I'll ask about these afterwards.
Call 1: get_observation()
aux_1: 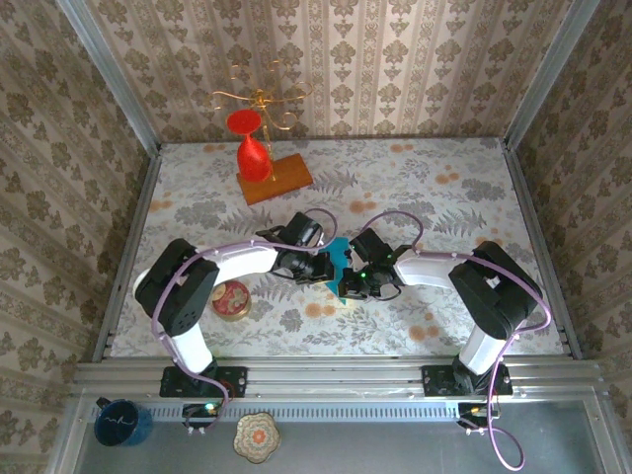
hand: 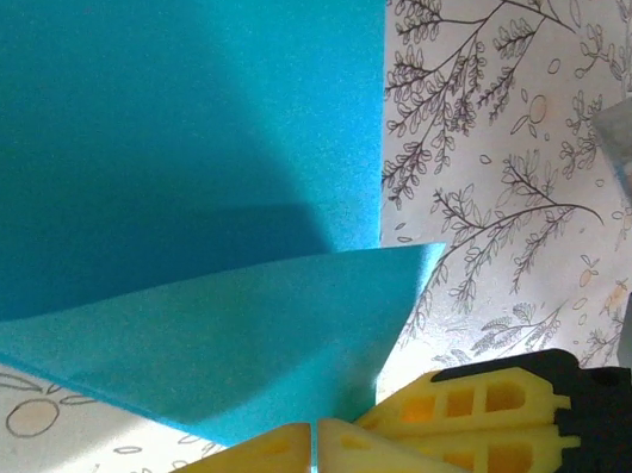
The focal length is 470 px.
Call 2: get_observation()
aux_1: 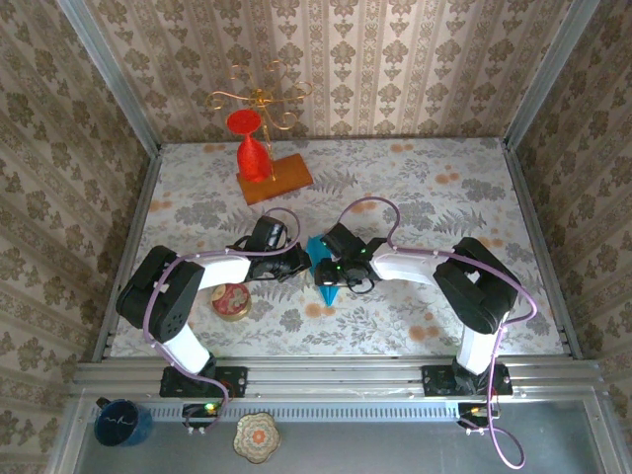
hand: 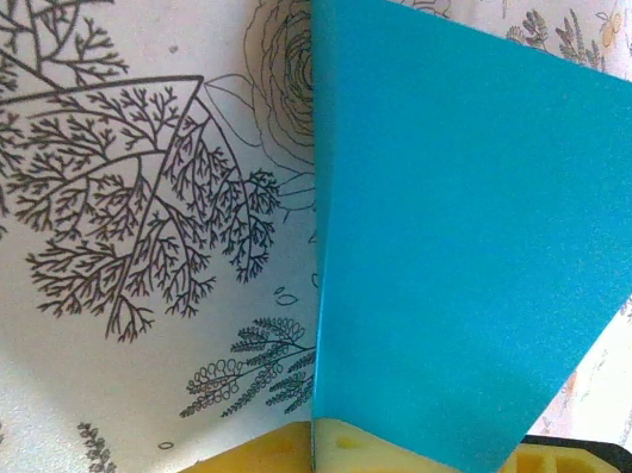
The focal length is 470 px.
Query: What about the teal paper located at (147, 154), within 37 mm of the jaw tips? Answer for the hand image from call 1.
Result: no
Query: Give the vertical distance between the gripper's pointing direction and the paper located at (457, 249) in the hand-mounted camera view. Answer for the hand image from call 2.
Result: up: 33 mm
